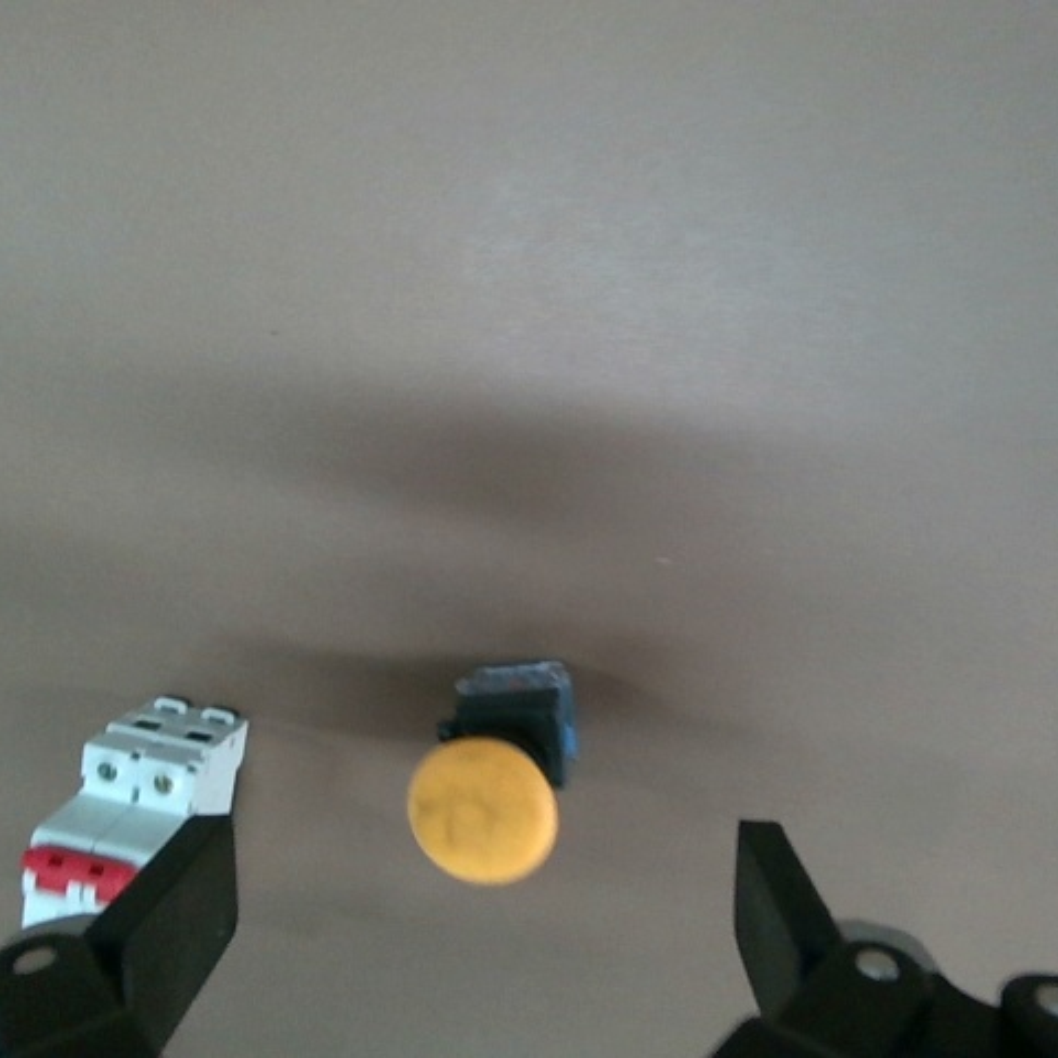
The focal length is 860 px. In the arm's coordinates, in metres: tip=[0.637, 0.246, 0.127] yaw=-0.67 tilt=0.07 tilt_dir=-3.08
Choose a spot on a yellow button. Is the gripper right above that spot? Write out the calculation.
Yellow button: pixel (483, 810)
Spot straight below the gripper: (533, 646)
Gap right in the picture ≈ -0.009 m
Gap up in the picture ≈ -0.021 m
Picture right, in the arm's axes = (cos(yaw), sin(yaw)) = (cos(-0.67), sin(-0.67)) = (0.784, -0.621)
Picture up, in the arm's axes = (-sin(yaw), cos(yaw)) = (0.621, 0.784)
Move = gap right × picture right + gap up × picture up = -0.009 × (0.784, -0.621) + (-0.021) × (0.621, 0.784) = (-0.020, -0.011) m
New position = tip + move = (0.637, 0.246) + (-0.020, -0.011) = (0.617, 0.235) m
Length of the move = √((-0.020)² + (-0.011)²) = 0.023 m
Lined up (within 0.02 m)? 0.023 ≥ 0.02, so no
